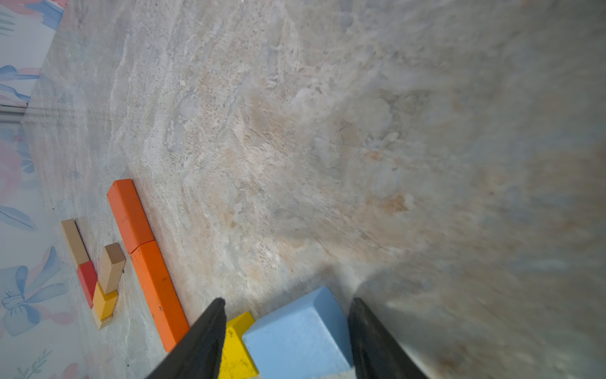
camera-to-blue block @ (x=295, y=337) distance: 9.7 centimeters
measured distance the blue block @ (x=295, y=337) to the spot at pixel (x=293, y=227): 4.6 centimeters
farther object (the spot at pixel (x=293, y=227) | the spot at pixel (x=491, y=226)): The spot at pixel (x=293, y=227)
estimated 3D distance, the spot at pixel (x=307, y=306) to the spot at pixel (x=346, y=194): 4.8 centimeters
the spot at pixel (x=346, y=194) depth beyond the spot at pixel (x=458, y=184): 2.1 centimeters
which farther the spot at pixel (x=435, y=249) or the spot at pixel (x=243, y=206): The spot at pixel (x=243, y=206)
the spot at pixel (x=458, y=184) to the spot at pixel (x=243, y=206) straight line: 10.2 centimeters
